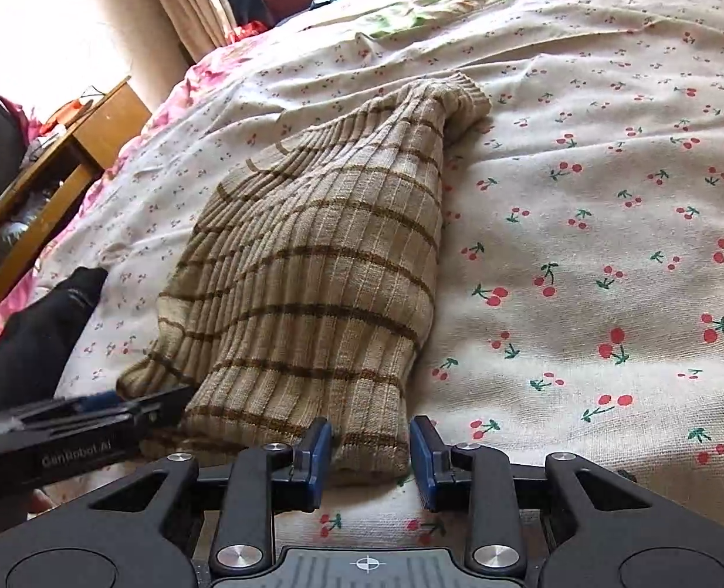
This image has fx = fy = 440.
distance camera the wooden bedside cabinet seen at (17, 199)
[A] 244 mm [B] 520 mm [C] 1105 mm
[C]
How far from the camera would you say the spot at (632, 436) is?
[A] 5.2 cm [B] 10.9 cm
[B]
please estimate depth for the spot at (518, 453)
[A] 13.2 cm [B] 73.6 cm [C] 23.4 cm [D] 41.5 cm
[A]
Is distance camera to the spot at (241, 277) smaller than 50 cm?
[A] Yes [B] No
[A]
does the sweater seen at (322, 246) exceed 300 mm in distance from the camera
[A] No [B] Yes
[A]
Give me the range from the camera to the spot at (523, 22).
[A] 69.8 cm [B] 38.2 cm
[B]
